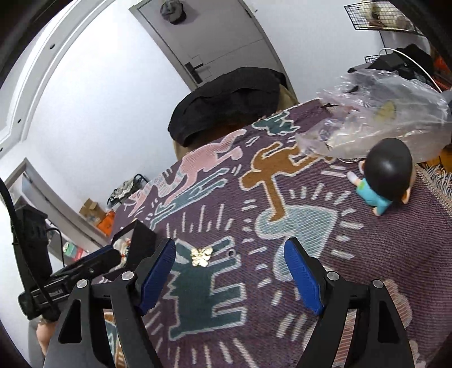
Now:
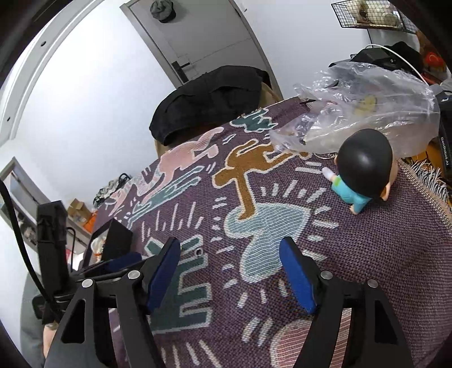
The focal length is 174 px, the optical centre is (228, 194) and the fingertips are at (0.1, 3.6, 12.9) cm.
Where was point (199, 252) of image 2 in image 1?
[231, 253]
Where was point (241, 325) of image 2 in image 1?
[276, 321]
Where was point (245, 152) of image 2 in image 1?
[270, 155]
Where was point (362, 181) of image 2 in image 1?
[385, 185]
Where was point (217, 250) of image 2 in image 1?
[249, 251]
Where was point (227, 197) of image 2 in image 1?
[256, 199]
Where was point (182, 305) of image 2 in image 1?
[214, 305]
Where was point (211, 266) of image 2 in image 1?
[244, 266]
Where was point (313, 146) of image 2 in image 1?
[339, 151]
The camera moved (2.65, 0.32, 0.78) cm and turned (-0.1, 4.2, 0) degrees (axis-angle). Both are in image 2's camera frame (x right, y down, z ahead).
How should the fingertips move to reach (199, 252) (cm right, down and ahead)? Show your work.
In image 1: (231, 253)
Lens distortion: too large to triangulate
Estimated depth ≈ 22.8 cm
Right of the camera ≈ -4.0 cm
Down from the camera ≈ 7.9 cm
From the fingertips = (right, down, depth) - fingertips = (-4.0, 7.9, 22.8) - (0.1, 3.6, 12.9) = (-4.1, 4.3, 9.9) cm
Between the fingers? no
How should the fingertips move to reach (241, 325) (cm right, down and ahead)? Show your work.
In image 1: (276, 321)
Lens distortion: too large to triangulate
Estimated depth ≈ 13.7 cm
Right of the camera ≈ 1.2 cm
Down from the camera ≈ 12.9 cm
From the fingertips = (right, down, depth) - fingertips = (1.2, 12.9, 13.7) - (0.1, 3.6, 12.9) = (1.1, 9.3, 0.8) cm
Between the fingers? no
